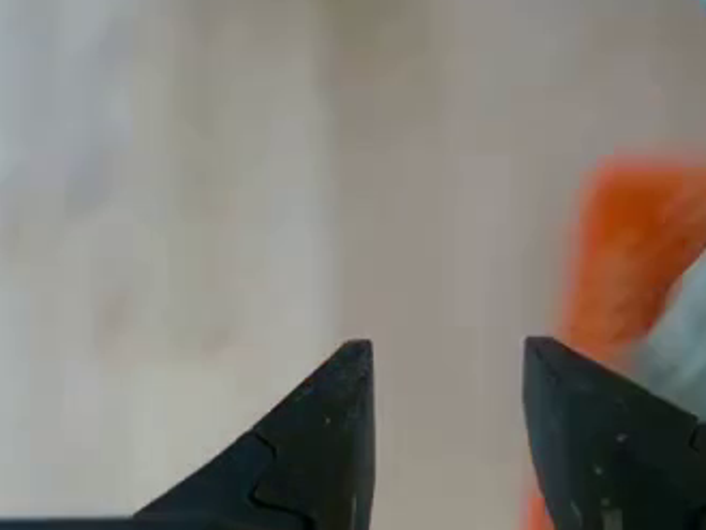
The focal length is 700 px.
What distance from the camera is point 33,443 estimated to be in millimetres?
316

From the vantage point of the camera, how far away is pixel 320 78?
0.830ft

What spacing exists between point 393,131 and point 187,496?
7.49 inches

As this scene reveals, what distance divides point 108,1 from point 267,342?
6.76 inches

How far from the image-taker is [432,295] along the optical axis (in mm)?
229

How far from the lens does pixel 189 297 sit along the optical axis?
0.278 meters

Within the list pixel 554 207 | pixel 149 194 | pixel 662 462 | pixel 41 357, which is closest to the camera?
pixel 662 462

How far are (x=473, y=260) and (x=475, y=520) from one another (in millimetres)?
82

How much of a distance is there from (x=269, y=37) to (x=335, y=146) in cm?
5.4

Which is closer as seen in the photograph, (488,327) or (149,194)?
(488,327)

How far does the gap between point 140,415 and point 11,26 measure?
20.0cm

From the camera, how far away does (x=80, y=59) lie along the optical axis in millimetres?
314

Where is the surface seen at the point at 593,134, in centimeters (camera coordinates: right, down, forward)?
(7.3, -4.0, 20.6)

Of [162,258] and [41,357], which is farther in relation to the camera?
[41,357]

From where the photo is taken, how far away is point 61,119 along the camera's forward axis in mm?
318

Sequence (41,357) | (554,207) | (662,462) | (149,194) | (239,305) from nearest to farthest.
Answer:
(662,462), (554,207), (239,305), (149,194), (41,357)

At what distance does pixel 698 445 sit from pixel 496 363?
0.150 m

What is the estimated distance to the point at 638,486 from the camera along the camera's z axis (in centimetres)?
6.9

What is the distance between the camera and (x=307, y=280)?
252mm

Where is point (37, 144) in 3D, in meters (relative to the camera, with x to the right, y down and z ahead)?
(-0.146, -0.056, 0.325)

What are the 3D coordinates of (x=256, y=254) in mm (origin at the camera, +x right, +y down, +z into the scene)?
(-36, -4, 264)

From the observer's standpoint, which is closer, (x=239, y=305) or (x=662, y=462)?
(x=662, y=462)

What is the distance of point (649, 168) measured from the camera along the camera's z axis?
0.194 meters
